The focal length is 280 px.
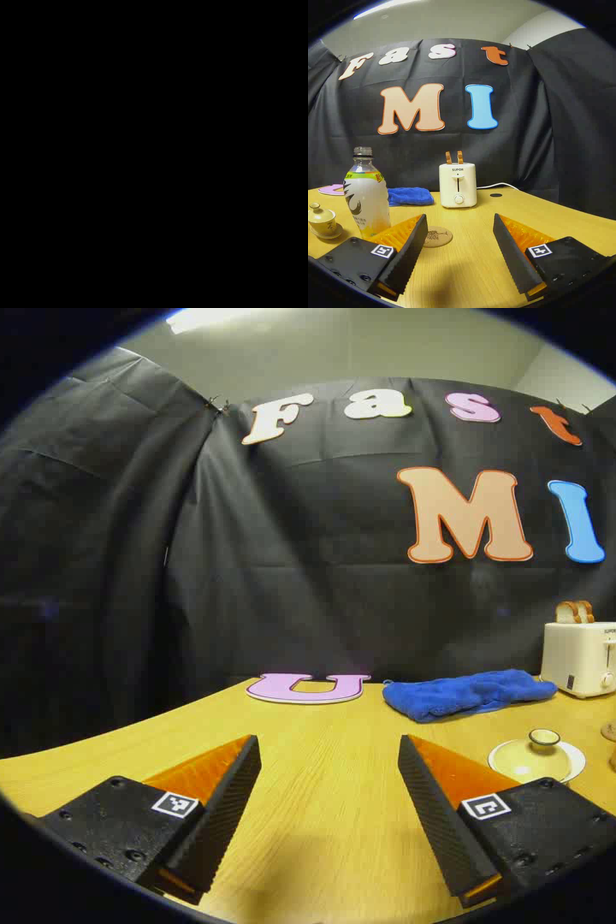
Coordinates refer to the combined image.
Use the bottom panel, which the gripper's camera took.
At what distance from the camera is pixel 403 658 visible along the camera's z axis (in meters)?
0.72

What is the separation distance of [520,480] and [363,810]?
0.94 metres

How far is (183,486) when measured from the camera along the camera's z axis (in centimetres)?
77.8

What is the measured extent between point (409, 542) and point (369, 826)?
697 millimetres

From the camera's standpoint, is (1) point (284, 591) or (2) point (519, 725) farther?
(1) point (284, 591)

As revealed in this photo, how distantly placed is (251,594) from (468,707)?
26.09 inches

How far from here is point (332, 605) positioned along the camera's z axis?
77.1 cm

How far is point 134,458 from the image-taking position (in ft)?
1.90

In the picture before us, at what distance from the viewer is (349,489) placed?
27.98 inches

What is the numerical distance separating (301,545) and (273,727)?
0.58 metres

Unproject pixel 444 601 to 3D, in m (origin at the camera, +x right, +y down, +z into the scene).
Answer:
(0.359, -0.044, 0.660)

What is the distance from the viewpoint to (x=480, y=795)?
0.215ft

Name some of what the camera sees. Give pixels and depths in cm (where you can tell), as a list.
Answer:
- pot lid (538, 757): 19.1 cm
- light wooden table (315, 753): 31.1 cm
- crumpled blue cloth (465, 693): 39.8 cm
- white two-slot toaster (582, 657)

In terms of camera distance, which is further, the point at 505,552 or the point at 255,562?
the point at 255,562

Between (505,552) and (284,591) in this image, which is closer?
(505,552)

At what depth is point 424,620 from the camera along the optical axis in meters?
0.69

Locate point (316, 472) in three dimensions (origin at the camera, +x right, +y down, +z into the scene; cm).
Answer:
(1.7, -50.5, 74.6)

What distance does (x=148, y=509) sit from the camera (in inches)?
26.95
